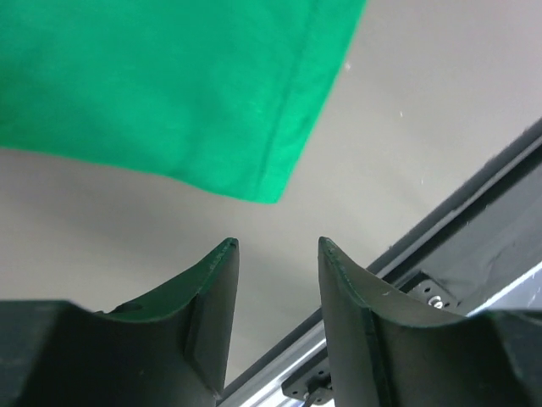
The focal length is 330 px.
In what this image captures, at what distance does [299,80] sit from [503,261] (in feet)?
0.91

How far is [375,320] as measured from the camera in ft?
0.20

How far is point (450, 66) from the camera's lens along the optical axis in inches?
8.17

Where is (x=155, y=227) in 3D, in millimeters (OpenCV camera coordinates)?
(-82, 16, 225)

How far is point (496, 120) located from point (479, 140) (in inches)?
0.66

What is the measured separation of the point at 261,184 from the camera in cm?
22.3

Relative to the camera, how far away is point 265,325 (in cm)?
30.5

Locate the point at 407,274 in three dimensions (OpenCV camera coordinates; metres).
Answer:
(0.122, 0.065, 0.303)

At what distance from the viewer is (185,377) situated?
70 millimetres

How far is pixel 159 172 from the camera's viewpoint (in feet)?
0.67

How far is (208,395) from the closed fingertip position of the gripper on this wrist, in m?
0.07

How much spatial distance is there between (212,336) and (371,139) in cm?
17.4

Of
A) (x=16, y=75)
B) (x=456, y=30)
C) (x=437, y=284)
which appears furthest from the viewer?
(x=437, y=284)

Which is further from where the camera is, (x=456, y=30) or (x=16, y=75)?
(x=456, y=30)

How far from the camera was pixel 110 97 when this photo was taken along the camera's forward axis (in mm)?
173

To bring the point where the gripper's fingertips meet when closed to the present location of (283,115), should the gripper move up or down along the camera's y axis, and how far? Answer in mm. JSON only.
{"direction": "up", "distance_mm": 73}

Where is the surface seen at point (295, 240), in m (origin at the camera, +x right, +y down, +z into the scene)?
(0.016, 0.028, 0.258)

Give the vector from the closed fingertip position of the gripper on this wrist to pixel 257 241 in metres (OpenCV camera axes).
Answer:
(-0.015, 0.009, 0.101)

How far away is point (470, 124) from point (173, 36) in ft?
0.67

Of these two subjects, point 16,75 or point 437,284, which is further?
point 437,284

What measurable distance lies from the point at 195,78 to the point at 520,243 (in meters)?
0.33

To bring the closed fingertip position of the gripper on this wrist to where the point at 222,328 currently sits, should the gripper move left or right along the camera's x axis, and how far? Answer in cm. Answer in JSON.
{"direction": "left", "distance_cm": 1.9}

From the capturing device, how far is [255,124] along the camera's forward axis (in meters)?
0.20

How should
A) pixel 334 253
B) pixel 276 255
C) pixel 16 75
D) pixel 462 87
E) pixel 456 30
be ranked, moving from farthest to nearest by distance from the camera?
1. pixel 276 255
2. pixel 462 87
3. pixel 456 30
4. pixel 16 75
5. pixel 334 253

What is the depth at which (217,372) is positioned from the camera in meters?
0.10

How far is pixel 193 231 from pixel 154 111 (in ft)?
0.29

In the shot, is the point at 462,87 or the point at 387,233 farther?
the point at 387,233
